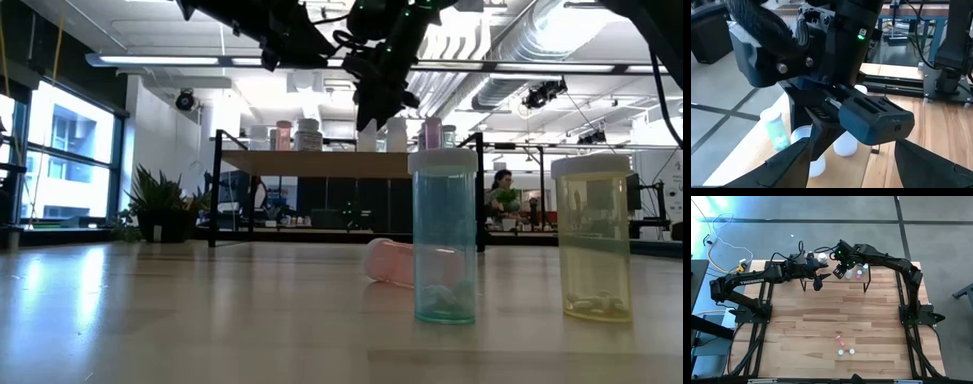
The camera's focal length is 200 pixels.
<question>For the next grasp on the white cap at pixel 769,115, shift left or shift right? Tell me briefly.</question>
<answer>The white cap at pixel 769,115 is positioned to the gripper's left.</answer>
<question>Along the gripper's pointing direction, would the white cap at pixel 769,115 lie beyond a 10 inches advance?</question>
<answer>no</answer>
